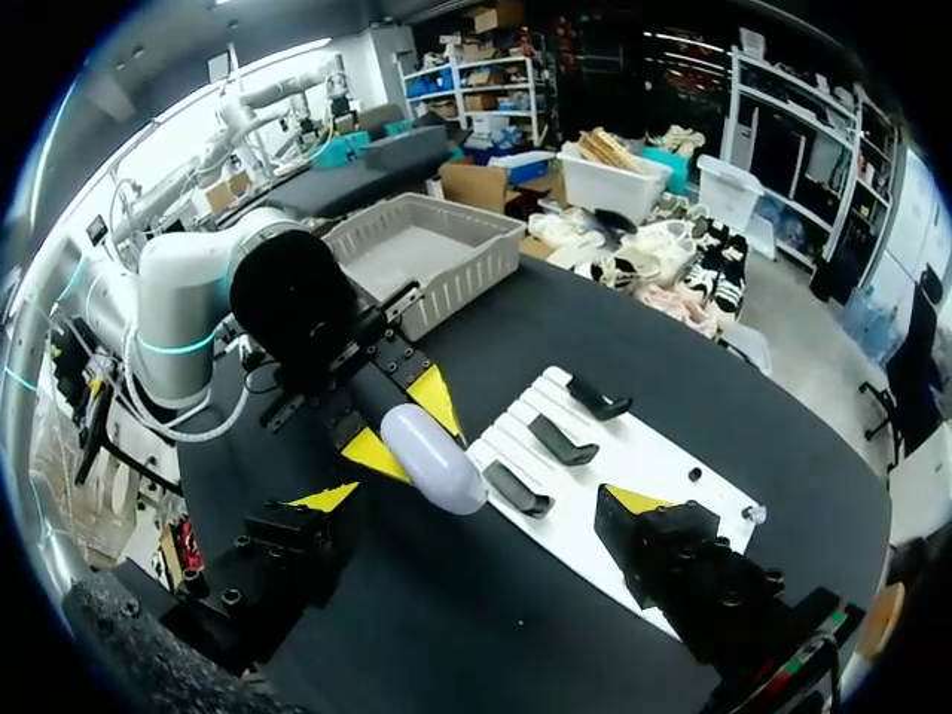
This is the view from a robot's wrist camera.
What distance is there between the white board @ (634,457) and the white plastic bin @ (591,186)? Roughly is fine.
112 cm

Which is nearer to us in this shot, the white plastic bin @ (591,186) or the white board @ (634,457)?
The white board

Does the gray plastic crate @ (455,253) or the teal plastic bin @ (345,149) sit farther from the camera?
The teal plastic bin

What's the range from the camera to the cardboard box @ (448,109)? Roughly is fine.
306 cm

